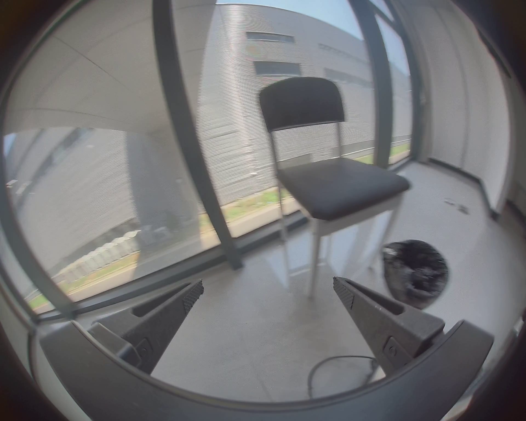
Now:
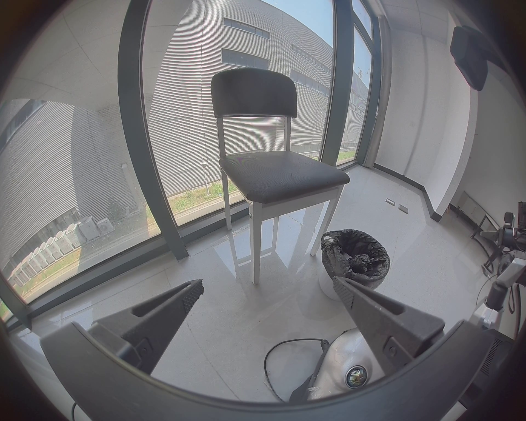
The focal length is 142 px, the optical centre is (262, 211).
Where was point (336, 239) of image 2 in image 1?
[398, 252]
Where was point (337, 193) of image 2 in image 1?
[398, 201]
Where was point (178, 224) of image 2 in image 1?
[235, 234]
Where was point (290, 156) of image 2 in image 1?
[344, 164]
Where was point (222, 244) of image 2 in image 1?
[275, 254]
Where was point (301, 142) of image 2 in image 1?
[349, 140]
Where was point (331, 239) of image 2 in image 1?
[393, 252]
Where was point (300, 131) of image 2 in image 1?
[347, 129]
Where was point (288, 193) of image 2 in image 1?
[350, 208]
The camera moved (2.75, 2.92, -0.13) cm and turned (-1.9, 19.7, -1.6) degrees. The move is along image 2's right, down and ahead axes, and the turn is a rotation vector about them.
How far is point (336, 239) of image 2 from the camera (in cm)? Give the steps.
Match in image 1: (398, 252)
Lens distortion: too large to triangulate
Estimated depth ≈ 47.0 cm
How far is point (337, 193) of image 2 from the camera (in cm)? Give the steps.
Match in image 1: (398, 201)
Lens distortion: too large to triangulate
Estimated depth ≈ 48.0 cm
